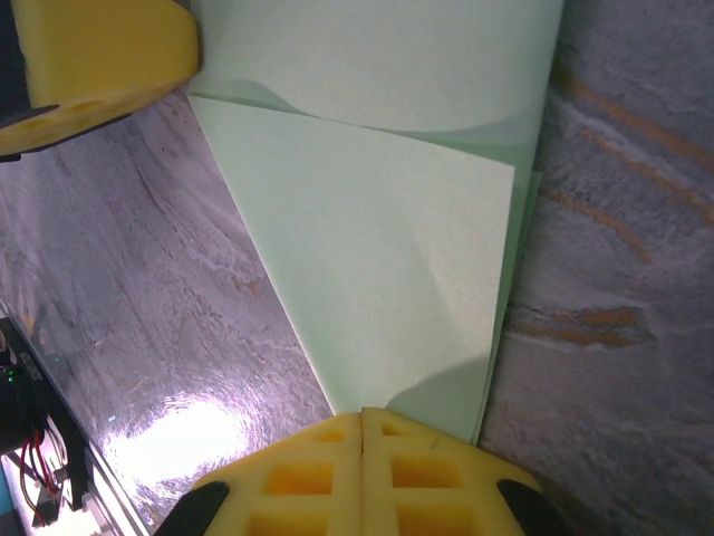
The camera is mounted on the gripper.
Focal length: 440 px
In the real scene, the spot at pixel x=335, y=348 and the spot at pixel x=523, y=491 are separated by 1.9 in, point to point.
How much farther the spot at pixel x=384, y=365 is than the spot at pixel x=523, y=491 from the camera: 1.1 in.
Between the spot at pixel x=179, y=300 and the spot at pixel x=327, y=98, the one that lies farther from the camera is the spot at pixel x=179, y=300.
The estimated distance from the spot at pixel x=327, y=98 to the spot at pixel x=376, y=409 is 2.5 in.
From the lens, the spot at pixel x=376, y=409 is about 3.6 in away.
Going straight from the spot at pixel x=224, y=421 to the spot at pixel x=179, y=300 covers 1.7 in.
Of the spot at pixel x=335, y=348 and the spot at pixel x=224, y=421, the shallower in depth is the spot at pixel x=335, y=348.
